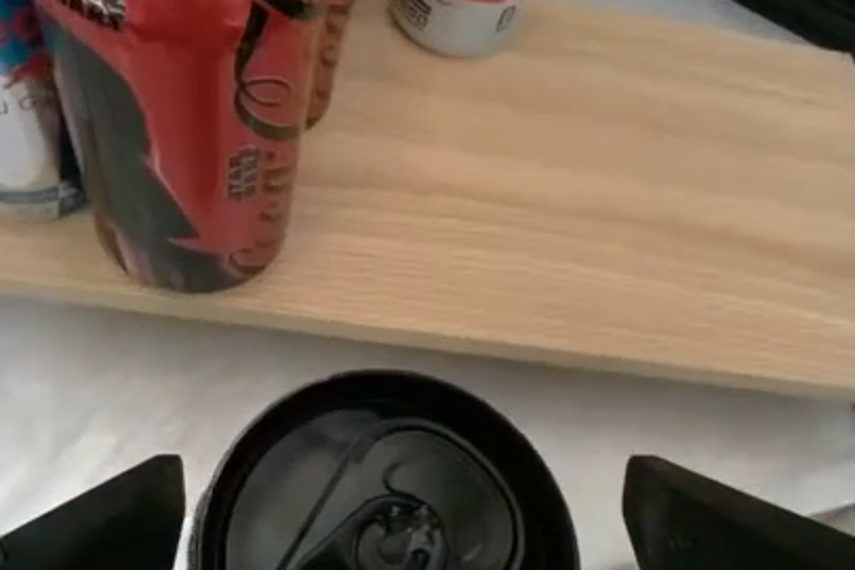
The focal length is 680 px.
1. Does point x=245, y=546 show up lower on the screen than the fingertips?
yes
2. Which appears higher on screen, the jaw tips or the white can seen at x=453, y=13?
the white can seen at x=453, y=13
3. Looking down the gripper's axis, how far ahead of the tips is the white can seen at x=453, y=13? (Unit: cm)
about 20.9 centimeters
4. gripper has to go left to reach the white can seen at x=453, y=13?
no
